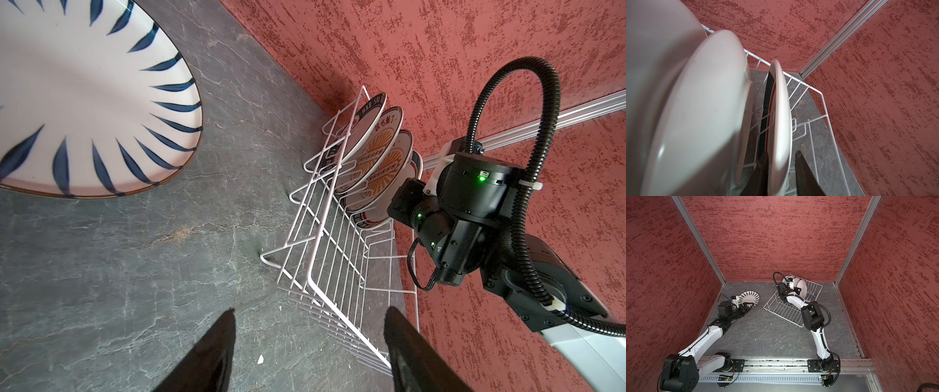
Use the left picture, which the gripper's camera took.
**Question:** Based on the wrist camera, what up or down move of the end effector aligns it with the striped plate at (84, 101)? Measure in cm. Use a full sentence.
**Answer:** Seen from the wrist camera, the striped plate at (84, 101) sits off the gripper axis vertically, at 7.0 cm up.

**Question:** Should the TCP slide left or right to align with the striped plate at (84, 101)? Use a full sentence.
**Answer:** To center on the striped plate at (84, 101), the arm must translate left.

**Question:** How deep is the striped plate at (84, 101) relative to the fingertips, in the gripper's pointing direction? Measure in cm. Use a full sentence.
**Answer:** The fingertips would draw level with the striped plate at (84, 101) after a forward move of 14.1 cm.

